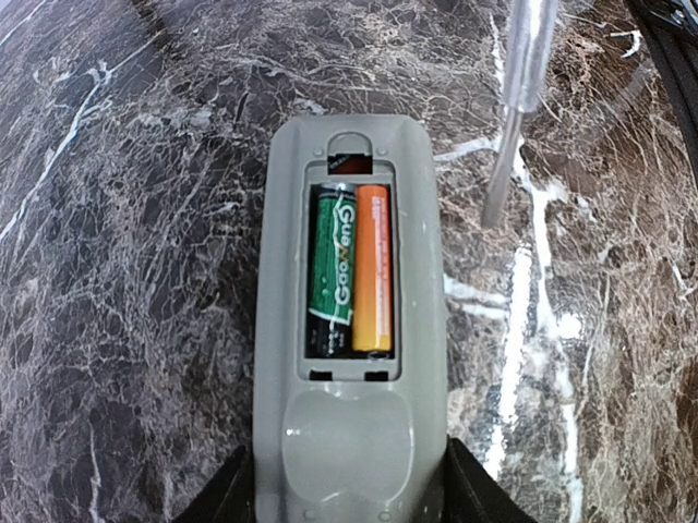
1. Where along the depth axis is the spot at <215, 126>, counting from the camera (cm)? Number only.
14.9
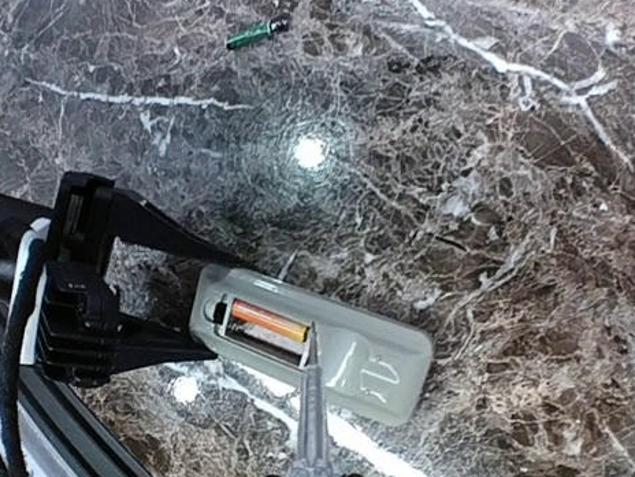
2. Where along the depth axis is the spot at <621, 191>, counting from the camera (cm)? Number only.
20.2
